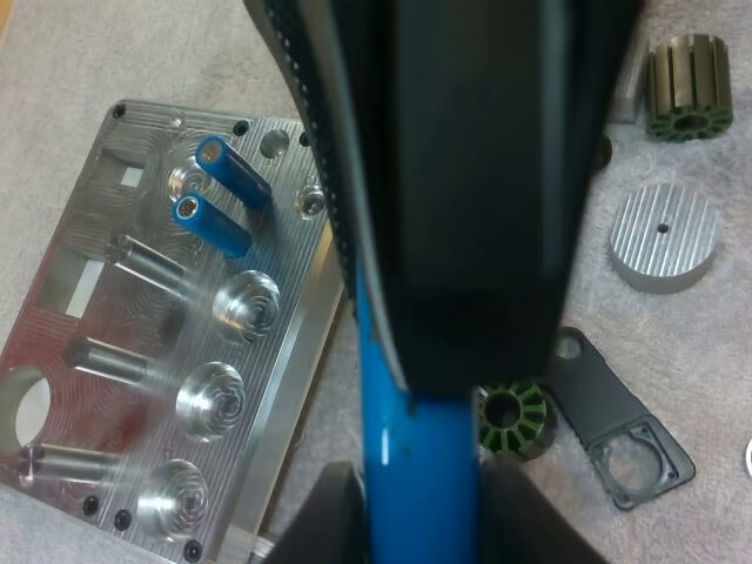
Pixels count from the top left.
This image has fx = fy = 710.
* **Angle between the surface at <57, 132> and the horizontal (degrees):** 0
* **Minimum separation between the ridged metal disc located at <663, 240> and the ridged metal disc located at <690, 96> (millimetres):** 35
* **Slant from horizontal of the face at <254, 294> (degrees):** 11
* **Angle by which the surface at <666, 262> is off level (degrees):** 1
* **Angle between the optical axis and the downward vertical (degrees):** 28
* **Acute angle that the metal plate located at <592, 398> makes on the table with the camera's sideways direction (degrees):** 64
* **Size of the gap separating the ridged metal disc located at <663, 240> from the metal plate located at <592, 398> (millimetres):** 32
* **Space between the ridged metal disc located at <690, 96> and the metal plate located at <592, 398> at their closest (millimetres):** 110
